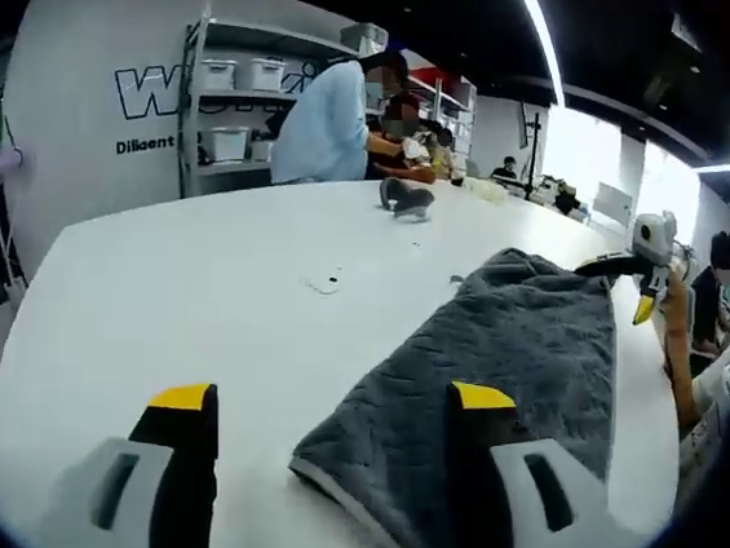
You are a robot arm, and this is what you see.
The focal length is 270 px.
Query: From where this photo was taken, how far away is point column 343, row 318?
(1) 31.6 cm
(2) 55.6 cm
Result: 1
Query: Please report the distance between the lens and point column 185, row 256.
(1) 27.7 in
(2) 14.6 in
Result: 2
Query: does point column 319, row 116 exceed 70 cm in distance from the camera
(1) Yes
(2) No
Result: 1
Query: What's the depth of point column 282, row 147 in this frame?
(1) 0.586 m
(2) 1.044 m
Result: 2
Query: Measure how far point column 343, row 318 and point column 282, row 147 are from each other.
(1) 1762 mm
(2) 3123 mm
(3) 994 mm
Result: 3
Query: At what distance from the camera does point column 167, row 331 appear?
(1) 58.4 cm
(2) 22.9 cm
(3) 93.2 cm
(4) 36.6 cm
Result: 2
